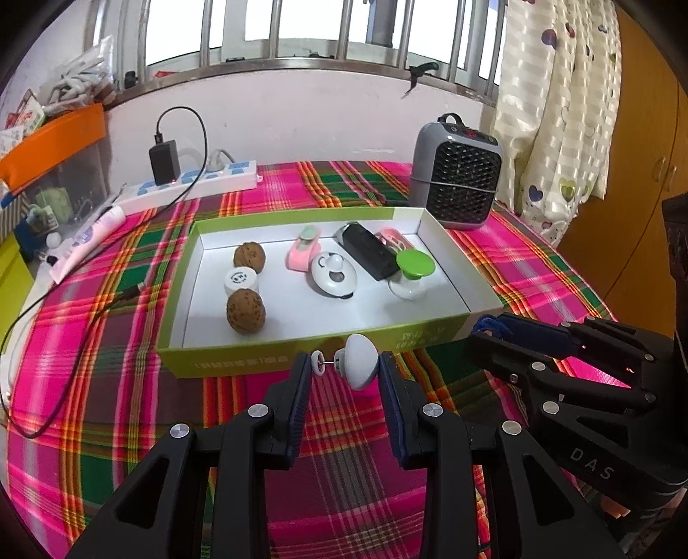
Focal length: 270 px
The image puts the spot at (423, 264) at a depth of 208 mm.
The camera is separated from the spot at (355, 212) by 256 mm.
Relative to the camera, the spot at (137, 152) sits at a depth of 369 mm.
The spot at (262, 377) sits 157 mm from the camera.
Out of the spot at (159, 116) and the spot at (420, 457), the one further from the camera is the spot at (159, 116).
